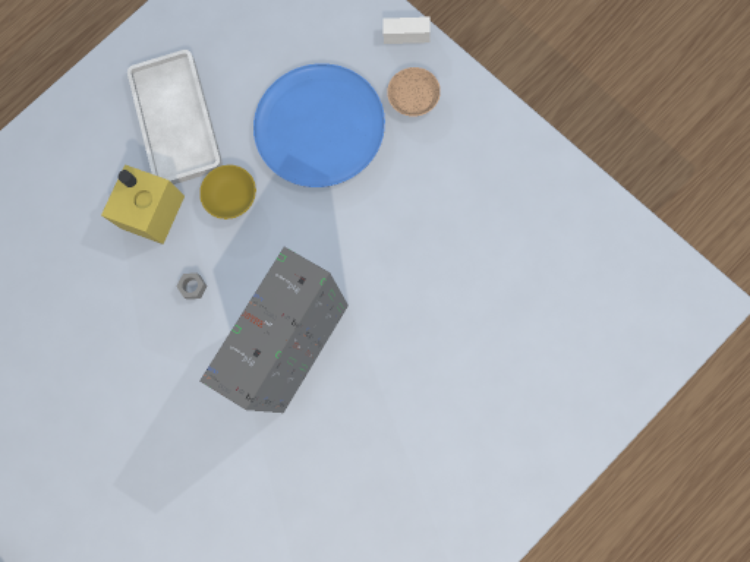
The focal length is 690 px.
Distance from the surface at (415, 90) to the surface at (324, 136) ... 6.8 inches
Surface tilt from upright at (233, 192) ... 90 deg
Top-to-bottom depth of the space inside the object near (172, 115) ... 0.5 inches
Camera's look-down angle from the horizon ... 78 deg
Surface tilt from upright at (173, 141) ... 90 deg
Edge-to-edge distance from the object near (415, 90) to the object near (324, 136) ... 0.5 inches
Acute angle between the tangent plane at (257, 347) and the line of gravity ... 90 deg
